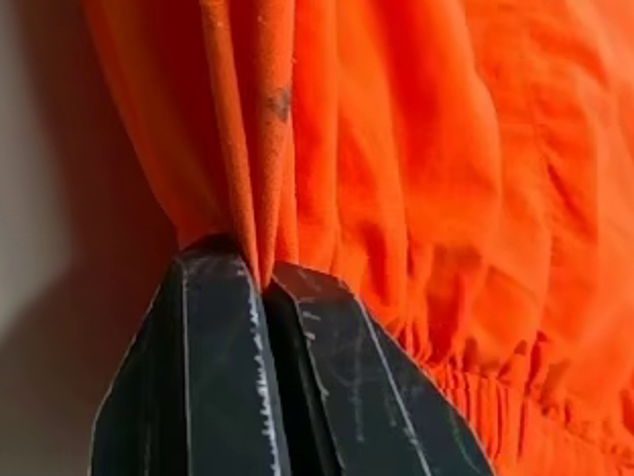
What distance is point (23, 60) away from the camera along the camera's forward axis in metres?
0.108

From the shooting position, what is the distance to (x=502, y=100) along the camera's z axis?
0.168 metres

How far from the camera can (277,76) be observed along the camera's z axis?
84mm

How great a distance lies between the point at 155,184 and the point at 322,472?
43 millimetres

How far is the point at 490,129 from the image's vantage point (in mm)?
146

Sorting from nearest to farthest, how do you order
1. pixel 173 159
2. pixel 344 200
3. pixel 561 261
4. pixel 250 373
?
pixel 250 373 → pixel 173 159 → pixel 344 200 → pixel 561 261

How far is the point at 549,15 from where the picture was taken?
0.189 meters

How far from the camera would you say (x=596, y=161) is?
18.4 cm

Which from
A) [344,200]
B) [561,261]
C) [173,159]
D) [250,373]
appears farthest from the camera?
[561,261]

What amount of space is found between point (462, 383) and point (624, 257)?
7.0 centimetres

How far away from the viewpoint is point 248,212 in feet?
0.270

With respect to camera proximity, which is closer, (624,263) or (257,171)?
(257,171)

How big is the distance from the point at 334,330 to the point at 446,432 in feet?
0.042

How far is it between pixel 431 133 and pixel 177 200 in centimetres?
6.0

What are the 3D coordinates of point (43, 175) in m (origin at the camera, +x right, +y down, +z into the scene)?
(-0.038, -0.009, 0.107)

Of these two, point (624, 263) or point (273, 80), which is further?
point (624, 263)

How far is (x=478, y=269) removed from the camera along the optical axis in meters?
0.138

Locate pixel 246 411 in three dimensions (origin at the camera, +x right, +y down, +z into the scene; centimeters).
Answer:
(-0.5, 1.3, 6.3)

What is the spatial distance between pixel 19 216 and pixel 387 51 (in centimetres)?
6.7

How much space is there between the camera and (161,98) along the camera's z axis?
0.291 ft

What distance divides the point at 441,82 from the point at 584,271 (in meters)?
0.057

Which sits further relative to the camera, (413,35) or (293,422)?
(413,35)

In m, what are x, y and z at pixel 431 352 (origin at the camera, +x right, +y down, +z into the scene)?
(0.018, 0.018, 0.133)
